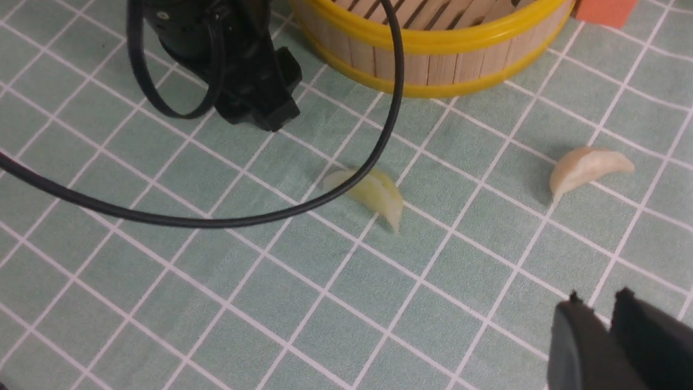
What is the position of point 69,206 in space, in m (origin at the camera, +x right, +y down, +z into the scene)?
(-0.191, 0.008, 0.410)

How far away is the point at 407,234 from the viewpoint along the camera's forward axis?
14.92 inches

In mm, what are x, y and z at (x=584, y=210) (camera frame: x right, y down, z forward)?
(156, 10, 374)

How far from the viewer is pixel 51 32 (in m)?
0.467

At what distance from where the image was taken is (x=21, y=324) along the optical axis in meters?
0.382

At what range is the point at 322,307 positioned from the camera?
36.7cm

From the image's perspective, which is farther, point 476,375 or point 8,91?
point 8,91

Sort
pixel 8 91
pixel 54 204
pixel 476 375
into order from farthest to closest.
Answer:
1. pixel 8 91
2. pixel 54 204
3. pixel 476 375

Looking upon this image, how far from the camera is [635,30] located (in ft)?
1.384

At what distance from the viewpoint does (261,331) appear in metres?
0.365

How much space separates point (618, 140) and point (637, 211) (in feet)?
0.173

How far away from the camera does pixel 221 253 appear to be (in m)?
0.387

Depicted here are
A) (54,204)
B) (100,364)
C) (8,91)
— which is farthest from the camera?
(8,91)

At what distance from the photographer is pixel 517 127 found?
15.77 inches

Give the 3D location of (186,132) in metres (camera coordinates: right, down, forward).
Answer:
(-0.115, -0.045, 0.423)

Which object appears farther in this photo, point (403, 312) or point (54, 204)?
point (54, 204)

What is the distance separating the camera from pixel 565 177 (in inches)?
14.32

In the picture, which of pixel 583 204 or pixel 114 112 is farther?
pixel 114 112

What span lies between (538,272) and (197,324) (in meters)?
0.220

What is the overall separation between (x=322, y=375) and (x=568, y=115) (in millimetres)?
243

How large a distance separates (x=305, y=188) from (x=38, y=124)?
207 mm

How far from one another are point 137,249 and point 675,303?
34.6 centimetres

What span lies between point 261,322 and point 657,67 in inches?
12.96
